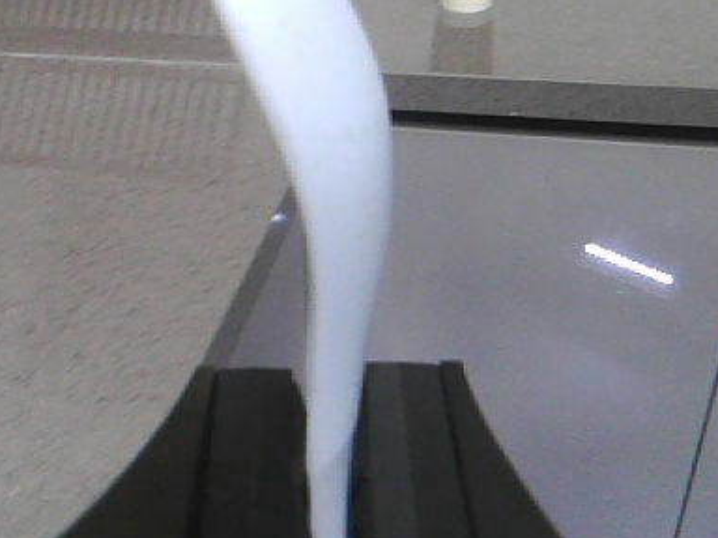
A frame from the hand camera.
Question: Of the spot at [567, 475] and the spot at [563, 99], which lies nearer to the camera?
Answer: spot at [563, 99]

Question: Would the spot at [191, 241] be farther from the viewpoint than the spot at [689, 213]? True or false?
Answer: false

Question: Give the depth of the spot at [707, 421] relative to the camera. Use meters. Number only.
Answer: 1.080

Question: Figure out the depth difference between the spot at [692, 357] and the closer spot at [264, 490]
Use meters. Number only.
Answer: 0.932

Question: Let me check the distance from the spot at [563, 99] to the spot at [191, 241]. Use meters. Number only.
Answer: 0.401

